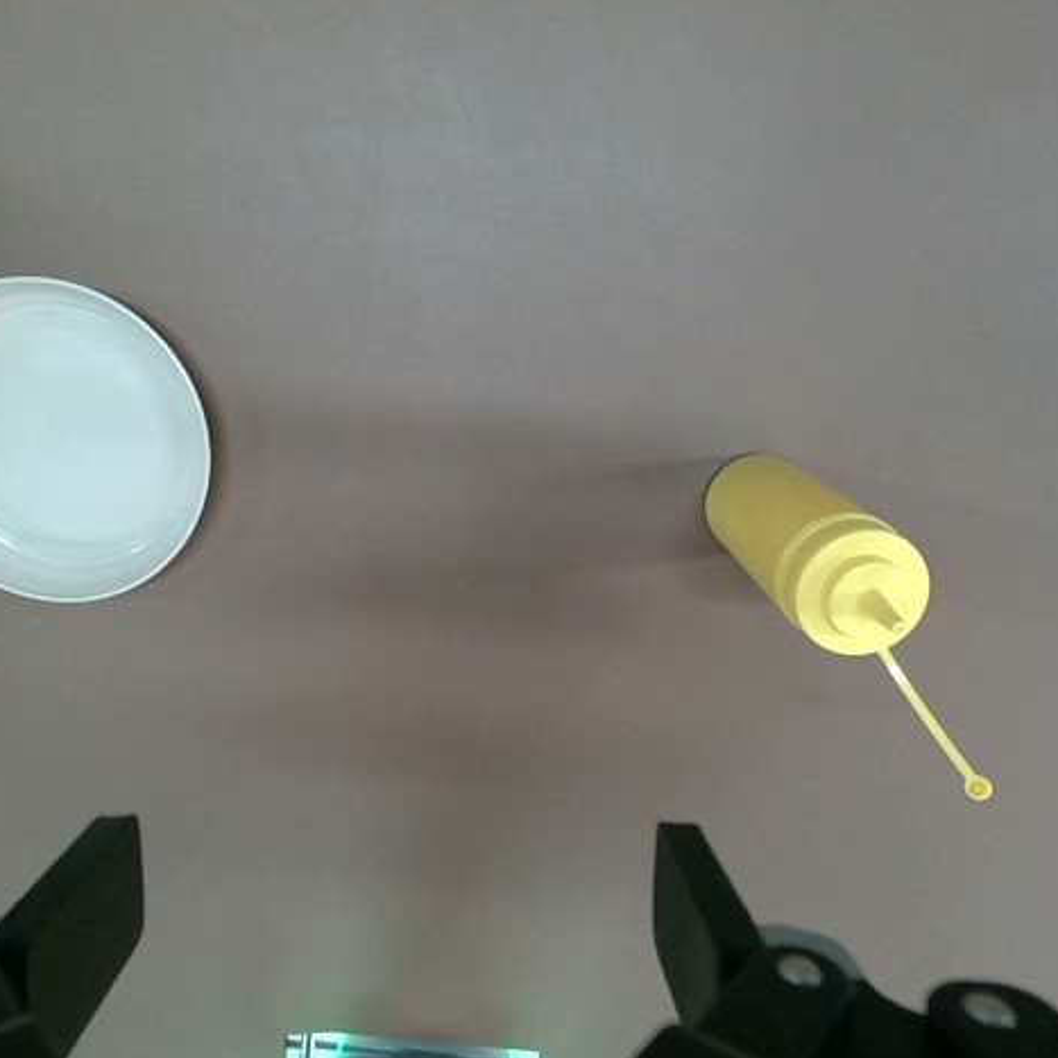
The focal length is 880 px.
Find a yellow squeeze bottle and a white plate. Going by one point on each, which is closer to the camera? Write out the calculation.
Yellow squeeze bottle: pixel (848, 578), depth ≈ 38.6 cm
White plate: pixel (46, 442), depth ≈ 54.6 cm
Comparison: 38.6 < 54.6
Answer: yellow squeeze bottle
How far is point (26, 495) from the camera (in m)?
0.556
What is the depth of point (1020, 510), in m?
0.552
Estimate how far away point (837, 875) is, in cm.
62.6
